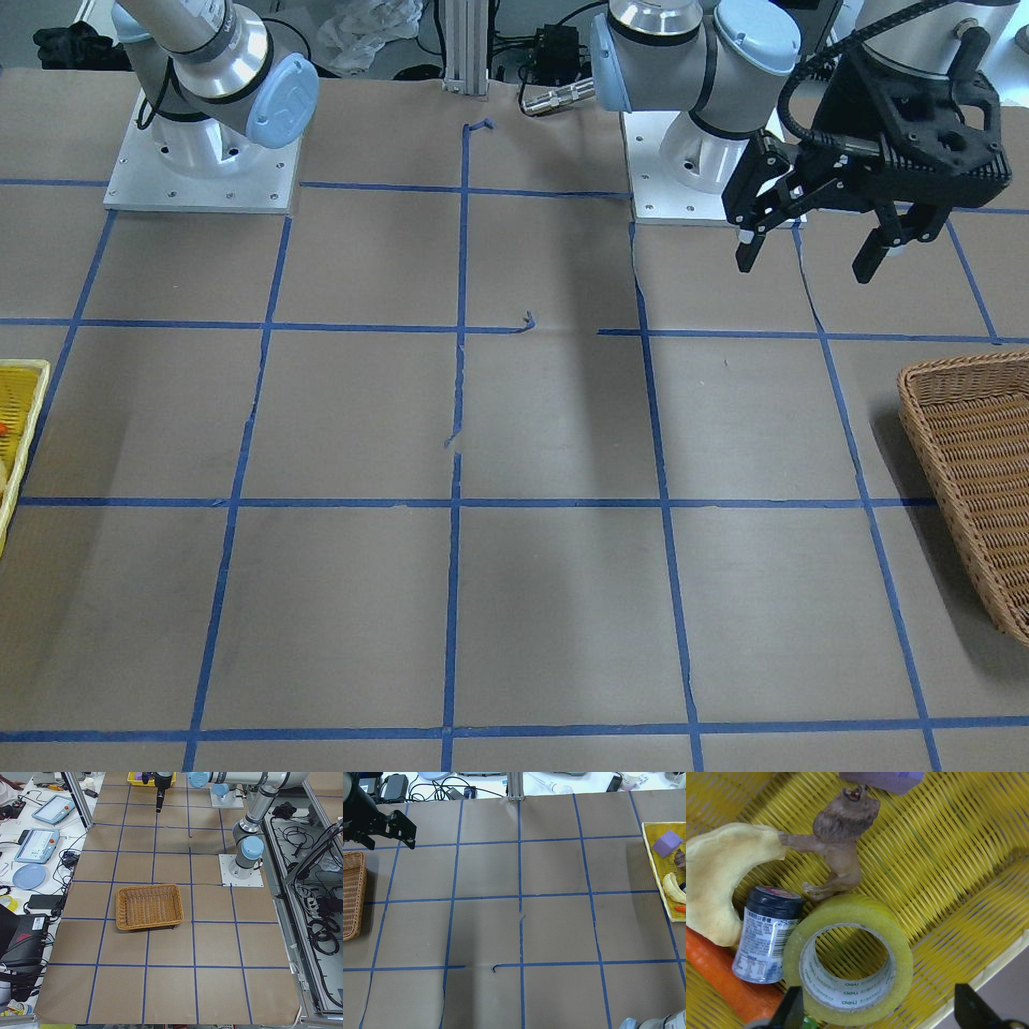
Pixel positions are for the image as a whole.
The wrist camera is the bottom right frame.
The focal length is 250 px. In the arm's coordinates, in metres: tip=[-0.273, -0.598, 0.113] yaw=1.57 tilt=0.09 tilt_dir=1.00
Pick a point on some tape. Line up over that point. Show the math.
Tape: pixel (847, 959)
Where the gripper would land: (862, 941)
Offset right in the picture ≈ -0.017 m
Offset up in the picture ≈ -0.019 m
Picture right, in the arm's axes = (cos(yaw), sin(yaw)) = (cos(1.57), sin(1.57)) = (0.001, 1.000)
Picture up, in the arm's axes = (-sin(yaw), cos(yaw)) = (-1.000, 0.001)
Move = offset right · picture right + offset up · picture up = -0.017 · (0.001, 1.000) + (-0.019) · (-1.000, 0.001) = (0.019, -0.017) m
Goal = tip + move = (-0.273, -0.598) + (0.019, -0.017) = (-0.254, -0.615) m
Distance to move = √(0.019² + (-0.017)²) = 0.025 m
Already lined up (within 0.02 m)? 0.025 ≥ 0.02, so no
